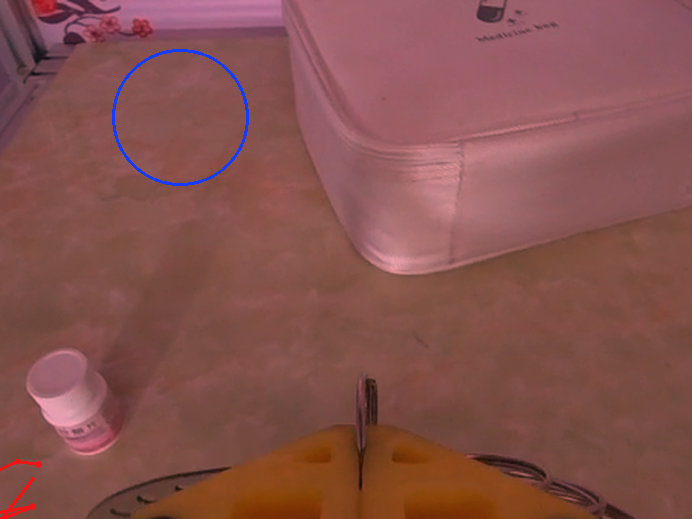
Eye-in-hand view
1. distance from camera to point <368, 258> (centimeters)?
About 35.7 cm
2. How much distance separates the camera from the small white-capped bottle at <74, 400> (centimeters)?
About 25.9 cm
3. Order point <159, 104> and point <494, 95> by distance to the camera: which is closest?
Point <494, 95>
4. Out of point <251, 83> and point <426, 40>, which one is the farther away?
Point <251, 83>
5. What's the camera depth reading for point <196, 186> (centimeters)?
About 41.8 cm
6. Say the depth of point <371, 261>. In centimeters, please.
About 35.8 cm
